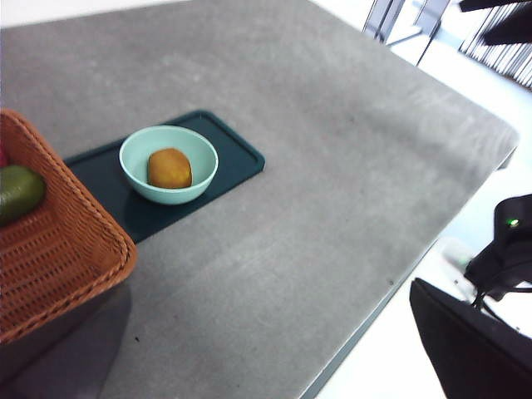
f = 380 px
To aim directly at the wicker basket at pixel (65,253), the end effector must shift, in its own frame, down.
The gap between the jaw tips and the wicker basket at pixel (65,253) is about 37.3 centimeters.
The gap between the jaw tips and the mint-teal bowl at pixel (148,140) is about 44.2 centimeters.
